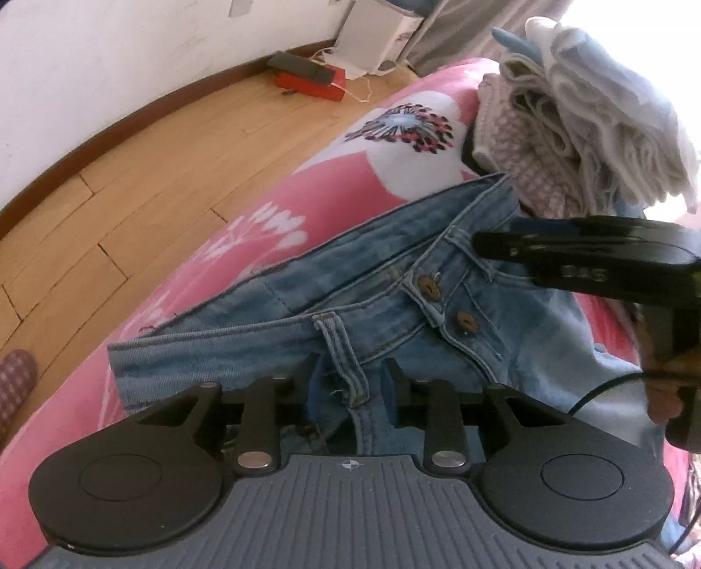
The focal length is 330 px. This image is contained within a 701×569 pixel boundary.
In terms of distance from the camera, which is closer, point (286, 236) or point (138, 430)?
point (138, 430)

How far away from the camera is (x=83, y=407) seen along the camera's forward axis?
12.5 centimetres

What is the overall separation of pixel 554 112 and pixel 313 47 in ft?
4.111

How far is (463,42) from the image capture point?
44.80 inches

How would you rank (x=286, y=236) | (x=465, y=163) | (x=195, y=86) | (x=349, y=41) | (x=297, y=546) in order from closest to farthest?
(x=297, y=546), (x=286, y=236), (x=465, y=163), (x=195, y=86), (x=349, y=41)

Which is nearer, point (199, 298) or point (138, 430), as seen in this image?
point (138, 430)

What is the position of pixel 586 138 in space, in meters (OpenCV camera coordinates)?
(0.209, -0.133, 0.217)

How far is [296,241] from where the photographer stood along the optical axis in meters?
0.205

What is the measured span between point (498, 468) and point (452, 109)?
16.78 inches

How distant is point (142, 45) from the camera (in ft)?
1.731

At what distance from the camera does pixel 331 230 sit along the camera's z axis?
0.714ft

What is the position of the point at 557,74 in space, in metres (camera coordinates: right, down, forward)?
(0.156, -0.162, 0.174)

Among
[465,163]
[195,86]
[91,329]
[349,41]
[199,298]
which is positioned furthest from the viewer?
[349,41]

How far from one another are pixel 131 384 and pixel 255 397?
0.067 meters

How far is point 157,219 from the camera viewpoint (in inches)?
25.78

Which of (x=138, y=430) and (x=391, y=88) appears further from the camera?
(x=391, y=88)

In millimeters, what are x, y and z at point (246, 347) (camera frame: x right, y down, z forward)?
(-46, 26, 138)

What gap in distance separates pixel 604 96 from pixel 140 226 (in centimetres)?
82.1

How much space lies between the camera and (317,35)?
1.057 metres

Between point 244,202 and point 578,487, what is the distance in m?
0.814

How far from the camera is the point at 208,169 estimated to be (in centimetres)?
75.6

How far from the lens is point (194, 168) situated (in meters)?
0.743

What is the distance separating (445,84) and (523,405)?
0.491 m
